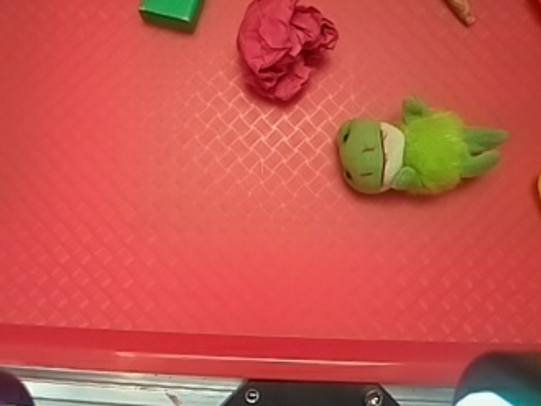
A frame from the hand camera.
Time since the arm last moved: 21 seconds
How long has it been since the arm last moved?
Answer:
21 seconds
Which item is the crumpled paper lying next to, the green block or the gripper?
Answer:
The crumpled paper is next to the green block.
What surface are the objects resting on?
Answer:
a red plastic tray
Checking: how far is the crumpled red ball @ (285, 43) from the red tray @ (61, 270)?
Answer:
160 mm
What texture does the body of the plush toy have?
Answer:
Its body is covered in fuzzy, bright green fur.
